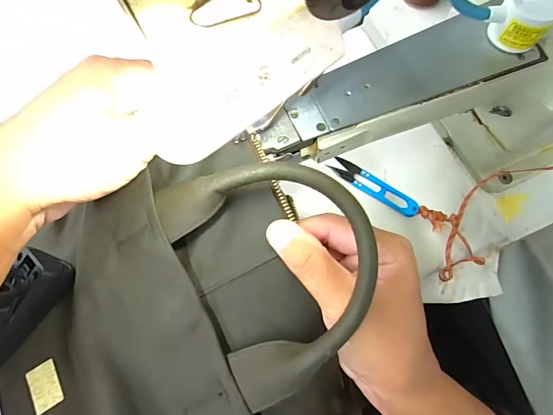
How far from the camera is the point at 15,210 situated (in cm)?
16.0

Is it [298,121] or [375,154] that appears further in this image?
[375,154]

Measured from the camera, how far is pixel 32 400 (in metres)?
0.218

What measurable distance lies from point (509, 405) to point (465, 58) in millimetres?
380

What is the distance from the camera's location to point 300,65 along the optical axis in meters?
0.120

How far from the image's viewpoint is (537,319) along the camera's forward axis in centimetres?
60.9

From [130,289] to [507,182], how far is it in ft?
1.249

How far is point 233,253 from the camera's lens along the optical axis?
0.714 ft

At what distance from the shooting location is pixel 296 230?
20.4cm

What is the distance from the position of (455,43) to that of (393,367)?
229mm

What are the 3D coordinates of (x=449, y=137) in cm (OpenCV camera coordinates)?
(19.5, -7.9, 38.7)

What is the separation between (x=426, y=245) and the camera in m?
0.342

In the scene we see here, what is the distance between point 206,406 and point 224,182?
13.3cm

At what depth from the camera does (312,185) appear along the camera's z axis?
0.186m

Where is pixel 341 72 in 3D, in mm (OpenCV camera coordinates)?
(47, -98, 250)

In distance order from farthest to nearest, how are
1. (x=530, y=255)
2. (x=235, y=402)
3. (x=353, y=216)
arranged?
1. (x=530, y=255)
2. (x=235, y=402)
3. (x=353, y=216)

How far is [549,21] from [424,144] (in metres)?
0.160

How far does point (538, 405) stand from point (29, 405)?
860 mm

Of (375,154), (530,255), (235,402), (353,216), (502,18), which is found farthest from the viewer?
(530,255)

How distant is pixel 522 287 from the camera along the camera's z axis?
614mm

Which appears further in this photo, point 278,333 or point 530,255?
point 530,255

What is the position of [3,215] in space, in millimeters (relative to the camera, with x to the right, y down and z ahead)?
(-119, 3, 157)

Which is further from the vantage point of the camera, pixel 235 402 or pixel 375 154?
pixel 375 154
